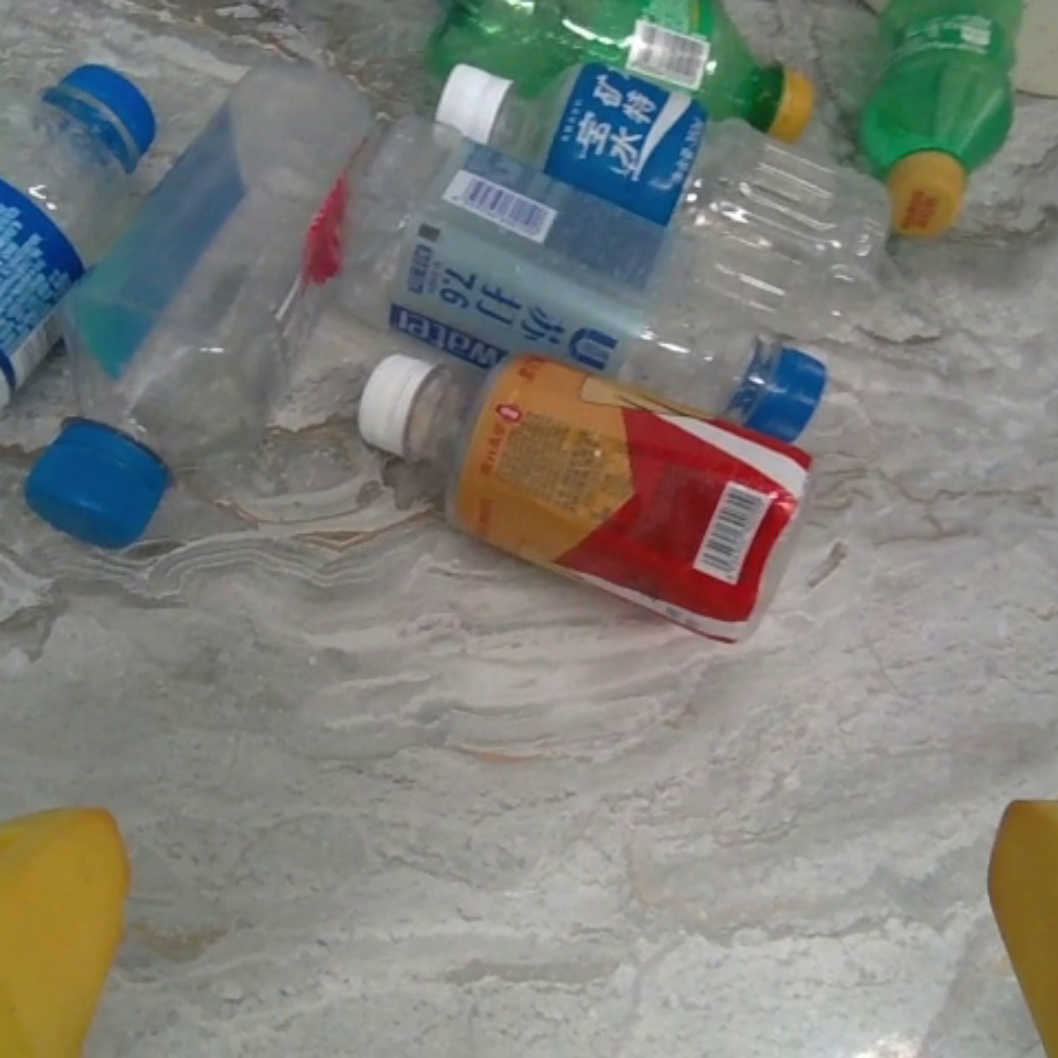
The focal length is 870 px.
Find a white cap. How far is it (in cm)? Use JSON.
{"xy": [474, 93], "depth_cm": 29.6}
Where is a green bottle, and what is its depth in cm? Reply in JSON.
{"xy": [940, 98], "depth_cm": 35.1}
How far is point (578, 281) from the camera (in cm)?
25.8
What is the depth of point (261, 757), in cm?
23.5
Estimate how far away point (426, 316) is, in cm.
27.6
